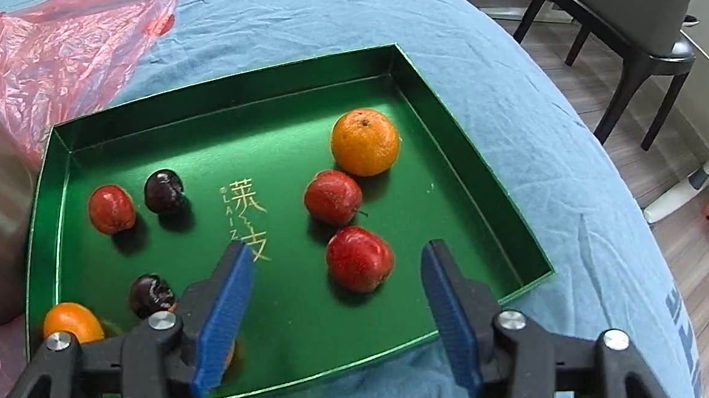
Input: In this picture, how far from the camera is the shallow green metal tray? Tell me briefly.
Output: 0.272 metres.
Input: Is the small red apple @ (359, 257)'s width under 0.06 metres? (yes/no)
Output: yes
